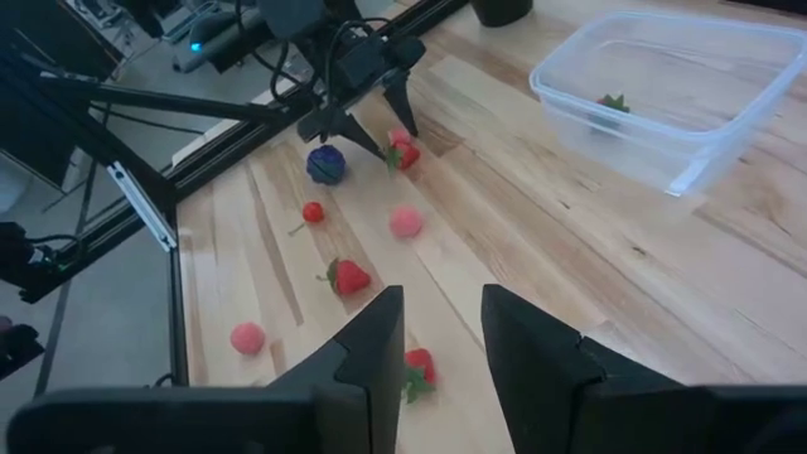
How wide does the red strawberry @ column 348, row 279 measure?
The width of the red strawberry @ column 348, row 279 is 0.039 m.
